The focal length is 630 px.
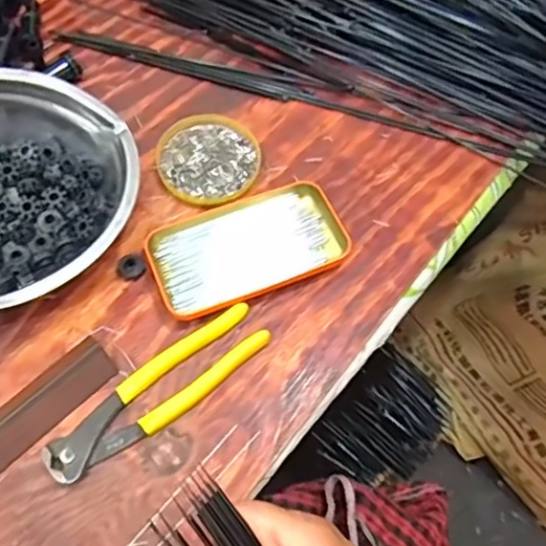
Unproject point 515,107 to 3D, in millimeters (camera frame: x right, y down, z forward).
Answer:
(214, -146, 565)

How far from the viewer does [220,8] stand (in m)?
0.589

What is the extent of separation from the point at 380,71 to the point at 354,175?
0.367 ft

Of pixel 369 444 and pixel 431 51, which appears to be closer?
pixel 431 51

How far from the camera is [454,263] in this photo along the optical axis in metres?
1.226

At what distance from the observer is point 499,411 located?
1.101 metres

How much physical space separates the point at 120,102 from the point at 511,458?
91.4 cm

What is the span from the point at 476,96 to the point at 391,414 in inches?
24.95

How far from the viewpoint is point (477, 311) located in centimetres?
103.3

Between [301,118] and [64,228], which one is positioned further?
[301,118]

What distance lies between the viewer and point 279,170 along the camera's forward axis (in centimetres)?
52.6

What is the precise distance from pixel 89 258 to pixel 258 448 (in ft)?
0.559

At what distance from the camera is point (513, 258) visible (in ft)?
3.678

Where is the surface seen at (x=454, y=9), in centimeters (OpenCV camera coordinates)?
(16.6, -24.1, 57.7)

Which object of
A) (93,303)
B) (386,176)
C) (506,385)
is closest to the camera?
(93,303)

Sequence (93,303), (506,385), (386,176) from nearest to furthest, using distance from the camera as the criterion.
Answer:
1. (93,303)
2. (386,176)
3. (506,385)

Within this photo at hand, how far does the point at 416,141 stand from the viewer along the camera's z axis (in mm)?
553

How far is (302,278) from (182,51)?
10.05 inches

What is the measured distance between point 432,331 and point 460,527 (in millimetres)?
354

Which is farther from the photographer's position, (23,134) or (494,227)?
(494,227)

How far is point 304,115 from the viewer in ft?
1.810

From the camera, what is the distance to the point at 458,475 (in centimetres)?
119.5

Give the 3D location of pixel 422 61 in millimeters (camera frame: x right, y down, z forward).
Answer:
(135, -192, 574)
